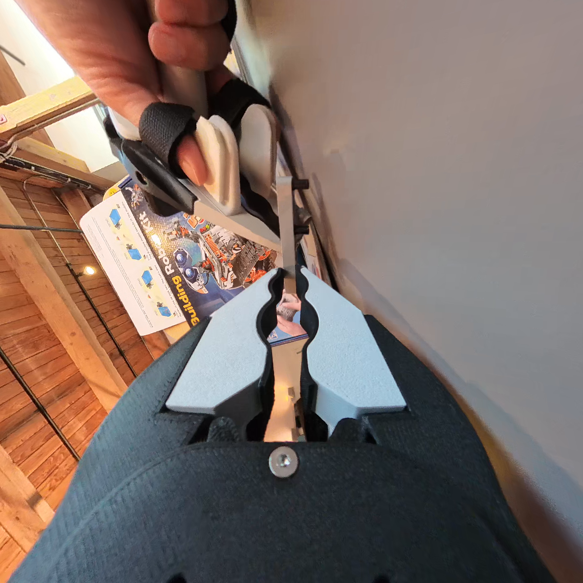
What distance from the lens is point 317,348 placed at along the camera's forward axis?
3.20 inches

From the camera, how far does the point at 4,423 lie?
2076 mm

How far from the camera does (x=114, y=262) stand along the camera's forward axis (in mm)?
524

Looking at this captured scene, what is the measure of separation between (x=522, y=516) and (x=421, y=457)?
3.8 centimetres

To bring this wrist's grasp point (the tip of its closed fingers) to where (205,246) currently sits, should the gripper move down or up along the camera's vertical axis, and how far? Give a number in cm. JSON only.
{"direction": "up", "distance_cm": 5.3}

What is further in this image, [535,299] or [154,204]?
[154,204]

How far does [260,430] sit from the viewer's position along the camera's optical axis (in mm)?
270

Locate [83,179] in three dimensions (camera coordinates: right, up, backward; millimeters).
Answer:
(-3080, 1658, -3624)

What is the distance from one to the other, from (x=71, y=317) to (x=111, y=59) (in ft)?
11.776

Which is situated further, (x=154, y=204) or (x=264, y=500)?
(x=154, y=204)

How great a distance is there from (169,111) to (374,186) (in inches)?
4.78

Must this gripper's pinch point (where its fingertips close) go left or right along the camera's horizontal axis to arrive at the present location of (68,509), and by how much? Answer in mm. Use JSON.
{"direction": "left", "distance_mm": 43}

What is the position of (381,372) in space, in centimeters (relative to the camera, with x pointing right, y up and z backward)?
(2.7, -2.4, -7.3)

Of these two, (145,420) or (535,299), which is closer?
(535,299)

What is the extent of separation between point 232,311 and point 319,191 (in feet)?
0.259

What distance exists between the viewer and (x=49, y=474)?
87.95 inches

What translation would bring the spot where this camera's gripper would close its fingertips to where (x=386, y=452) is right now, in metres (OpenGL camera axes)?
(0.021, -0.048, 0.101)

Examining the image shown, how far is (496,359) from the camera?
1.90 inches

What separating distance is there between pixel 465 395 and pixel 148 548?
3.00 inches

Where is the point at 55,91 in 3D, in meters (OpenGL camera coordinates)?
(-2.250, 1.900, -2.328)

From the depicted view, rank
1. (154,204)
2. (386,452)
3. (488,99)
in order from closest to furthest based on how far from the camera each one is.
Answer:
1. (488,99)
2. (386,452)
3. (154,204)

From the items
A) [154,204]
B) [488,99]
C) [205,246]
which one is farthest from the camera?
[205,246]

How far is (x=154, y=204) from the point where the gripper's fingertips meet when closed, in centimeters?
16.9

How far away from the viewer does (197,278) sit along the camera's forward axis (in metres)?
0.384

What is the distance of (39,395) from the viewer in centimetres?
241.2

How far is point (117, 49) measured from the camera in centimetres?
11.9

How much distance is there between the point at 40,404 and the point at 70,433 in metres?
0.458
